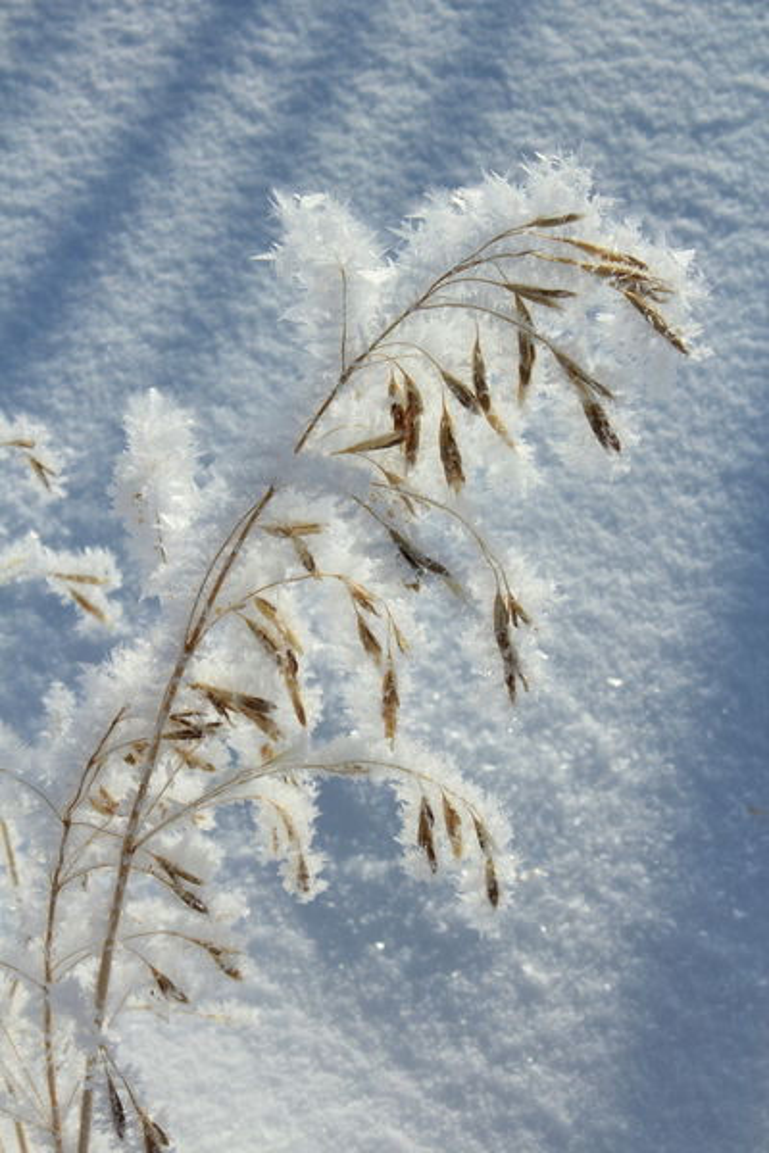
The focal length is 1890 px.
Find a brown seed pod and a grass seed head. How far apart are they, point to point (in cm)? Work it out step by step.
Brown seed pod: pixel (523, 350), depth: about 21.8 cm
Grass seed head: pixel (450, 454), depth: about 22.1 cm
Gap across the image: about 1.4 cm
Depth gap = 22.1 - 21.8 = 0.3 cm
Straight-line distance = sqrt(gap across the image^2 + depth gap^2) = sqrt(1.4^2 + 0.3^2) = 1.4 cm
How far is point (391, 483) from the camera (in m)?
0.223
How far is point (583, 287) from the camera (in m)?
0.219
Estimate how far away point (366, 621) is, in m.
0.234
